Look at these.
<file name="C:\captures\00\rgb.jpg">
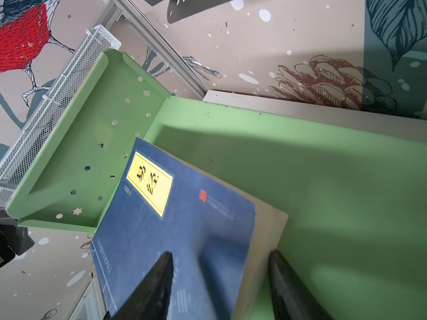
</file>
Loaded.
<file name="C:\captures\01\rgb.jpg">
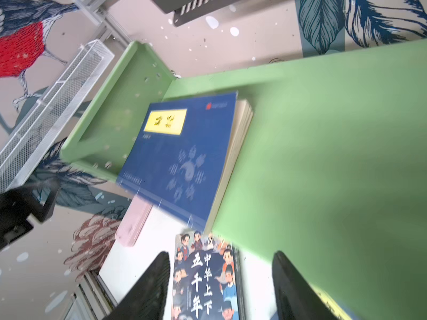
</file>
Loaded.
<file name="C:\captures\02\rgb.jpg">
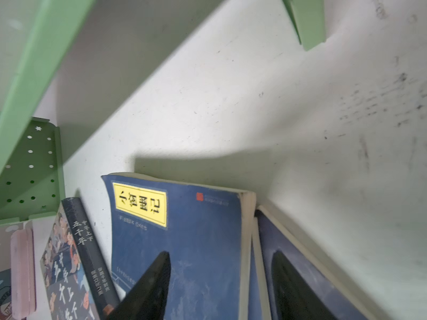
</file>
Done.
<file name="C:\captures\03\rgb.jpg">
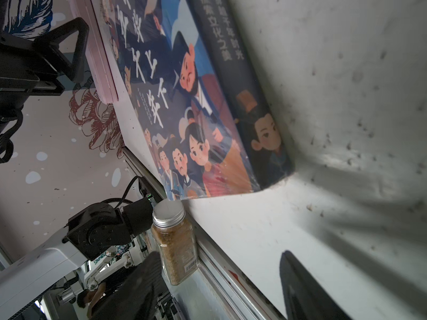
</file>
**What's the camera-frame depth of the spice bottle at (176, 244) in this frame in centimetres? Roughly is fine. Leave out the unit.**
24

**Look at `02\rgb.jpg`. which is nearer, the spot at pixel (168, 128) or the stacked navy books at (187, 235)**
stacked navy books at (187, 235)

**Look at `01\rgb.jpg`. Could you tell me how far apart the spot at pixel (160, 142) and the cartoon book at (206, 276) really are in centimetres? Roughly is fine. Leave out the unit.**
32

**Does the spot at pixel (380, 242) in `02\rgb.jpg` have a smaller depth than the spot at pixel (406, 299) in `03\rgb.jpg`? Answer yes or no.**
No

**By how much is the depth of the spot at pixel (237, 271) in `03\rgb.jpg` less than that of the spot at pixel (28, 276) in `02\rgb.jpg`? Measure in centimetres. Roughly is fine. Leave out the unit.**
28

